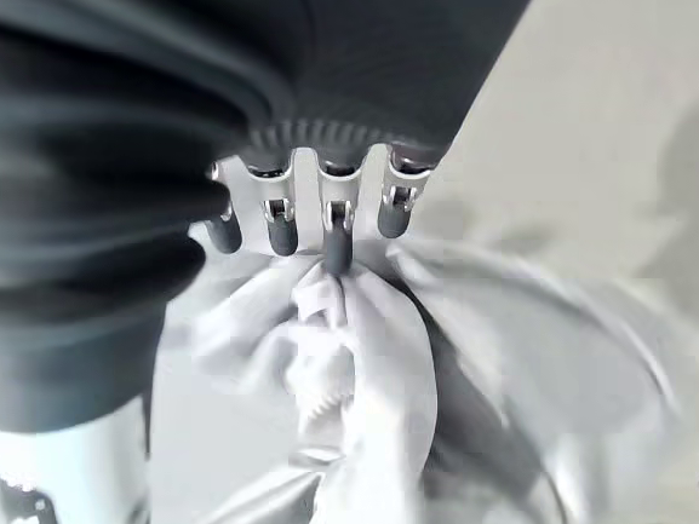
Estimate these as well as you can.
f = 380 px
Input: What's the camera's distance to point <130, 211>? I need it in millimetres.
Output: 57mm
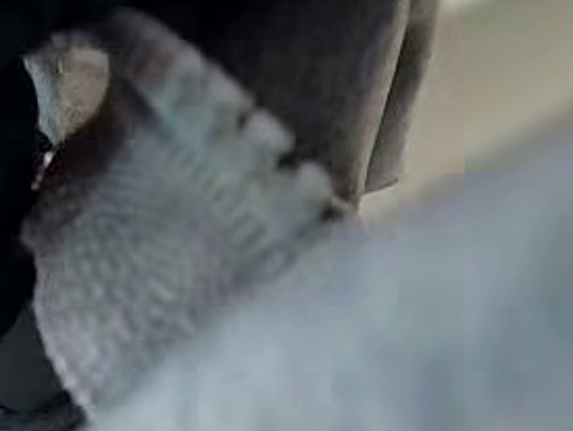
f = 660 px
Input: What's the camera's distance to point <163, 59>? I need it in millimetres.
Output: 102mm
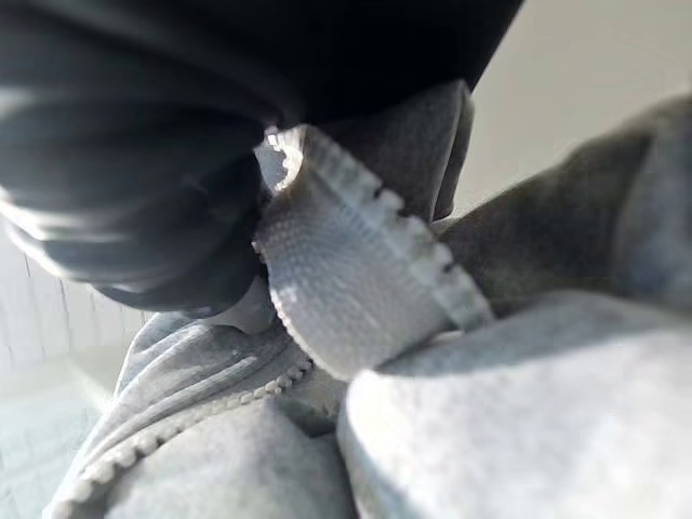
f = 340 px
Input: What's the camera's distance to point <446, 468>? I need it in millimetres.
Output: 65mm
